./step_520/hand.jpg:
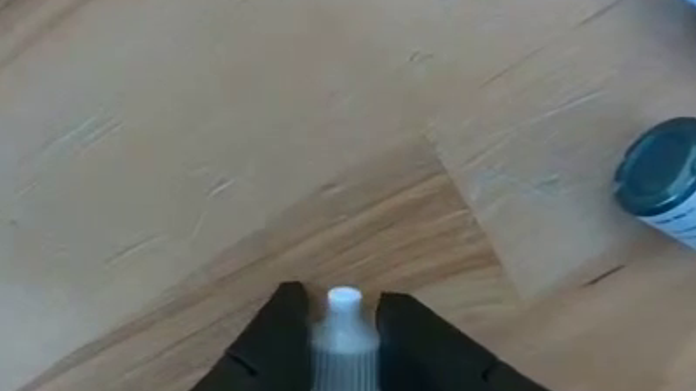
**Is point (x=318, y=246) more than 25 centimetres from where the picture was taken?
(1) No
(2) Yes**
1

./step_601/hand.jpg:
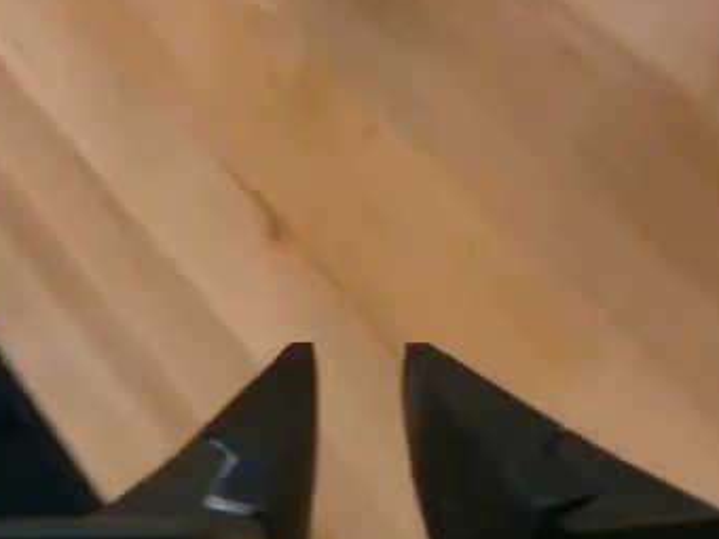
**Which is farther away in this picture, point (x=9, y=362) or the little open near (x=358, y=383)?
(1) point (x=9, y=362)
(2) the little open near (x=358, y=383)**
1

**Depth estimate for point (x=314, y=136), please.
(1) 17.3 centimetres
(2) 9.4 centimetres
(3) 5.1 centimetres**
1

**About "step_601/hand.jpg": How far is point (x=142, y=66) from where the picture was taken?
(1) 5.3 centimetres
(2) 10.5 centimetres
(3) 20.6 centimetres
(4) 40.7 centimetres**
3

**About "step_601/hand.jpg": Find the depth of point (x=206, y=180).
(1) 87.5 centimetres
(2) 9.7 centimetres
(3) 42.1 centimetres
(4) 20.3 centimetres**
4

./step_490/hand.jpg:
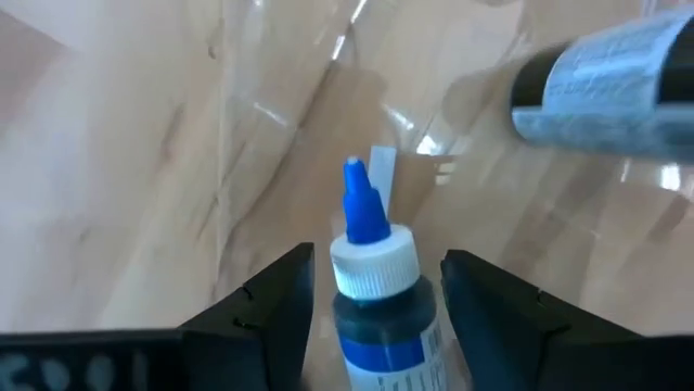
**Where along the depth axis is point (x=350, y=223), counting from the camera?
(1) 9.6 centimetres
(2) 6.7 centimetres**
1

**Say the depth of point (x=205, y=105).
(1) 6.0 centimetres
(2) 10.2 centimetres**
2

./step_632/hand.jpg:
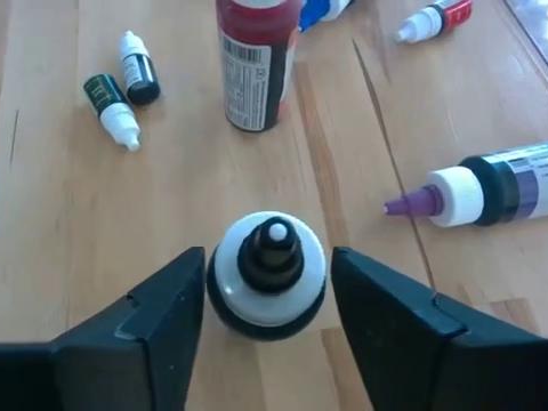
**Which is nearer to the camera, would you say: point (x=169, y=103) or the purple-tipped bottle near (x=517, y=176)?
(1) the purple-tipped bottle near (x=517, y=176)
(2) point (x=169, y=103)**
1

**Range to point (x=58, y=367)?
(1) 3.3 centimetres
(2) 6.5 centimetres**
1

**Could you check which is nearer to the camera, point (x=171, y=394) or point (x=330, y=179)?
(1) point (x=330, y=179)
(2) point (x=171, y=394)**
2

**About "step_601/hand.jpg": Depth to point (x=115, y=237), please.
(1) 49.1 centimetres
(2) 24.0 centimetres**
2

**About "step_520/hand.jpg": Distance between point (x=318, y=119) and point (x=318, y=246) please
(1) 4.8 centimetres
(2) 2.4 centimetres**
2

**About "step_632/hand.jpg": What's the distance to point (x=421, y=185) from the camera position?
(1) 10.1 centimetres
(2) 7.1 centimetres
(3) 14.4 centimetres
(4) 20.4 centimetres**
4

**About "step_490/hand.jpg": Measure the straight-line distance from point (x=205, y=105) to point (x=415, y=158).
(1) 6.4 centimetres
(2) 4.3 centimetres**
1

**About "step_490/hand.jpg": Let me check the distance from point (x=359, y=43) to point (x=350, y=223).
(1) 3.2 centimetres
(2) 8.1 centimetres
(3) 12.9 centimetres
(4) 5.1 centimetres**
4

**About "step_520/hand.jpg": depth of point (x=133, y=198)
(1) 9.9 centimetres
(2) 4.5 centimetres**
1

